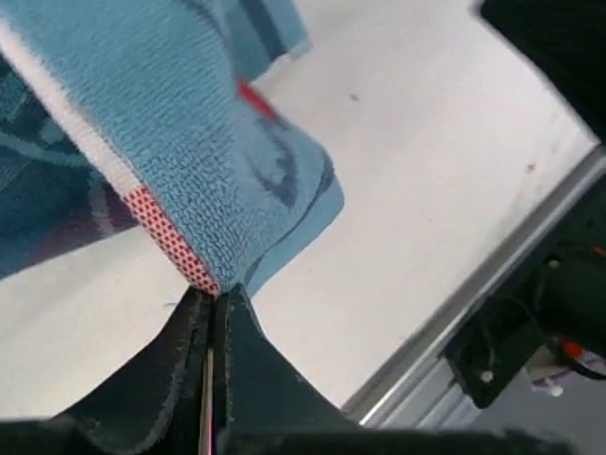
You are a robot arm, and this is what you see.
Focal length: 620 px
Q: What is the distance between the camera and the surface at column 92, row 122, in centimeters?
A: approximately 12.6 centimetres
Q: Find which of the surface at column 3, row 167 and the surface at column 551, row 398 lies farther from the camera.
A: the surface at column 551, row 398
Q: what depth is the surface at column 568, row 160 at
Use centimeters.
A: approximately 45.7 centimetres
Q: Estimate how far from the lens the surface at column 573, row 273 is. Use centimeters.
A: approximately 43.6 centimetres
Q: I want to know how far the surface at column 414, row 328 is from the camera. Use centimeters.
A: approximately 41.0 centimetres
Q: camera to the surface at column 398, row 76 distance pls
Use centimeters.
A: approximately 34.0 centimetres
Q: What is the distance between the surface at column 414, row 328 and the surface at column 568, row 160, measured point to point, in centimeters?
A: approximately 17.2 centimetres
